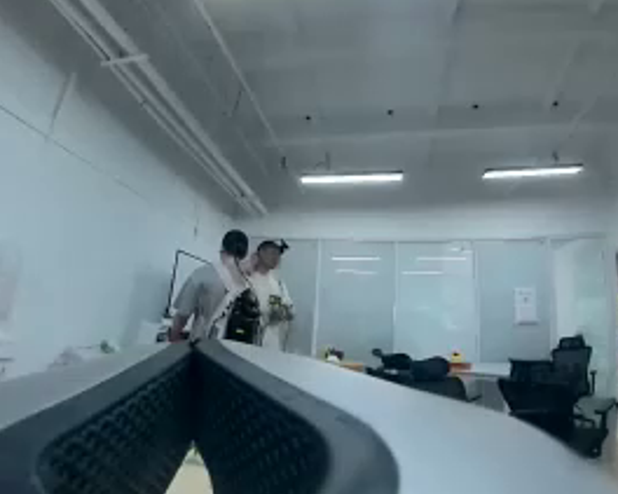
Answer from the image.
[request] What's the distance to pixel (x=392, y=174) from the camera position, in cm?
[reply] 402.3
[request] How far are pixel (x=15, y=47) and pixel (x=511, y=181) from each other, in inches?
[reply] 234.5
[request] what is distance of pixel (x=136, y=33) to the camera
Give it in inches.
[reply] 94.5
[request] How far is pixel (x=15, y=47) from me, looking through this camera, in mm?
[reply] 1406
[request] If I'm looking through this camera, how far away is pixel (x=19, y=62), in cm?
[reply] 146.8
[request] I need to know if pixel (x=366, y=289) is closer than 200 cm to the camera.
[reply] no
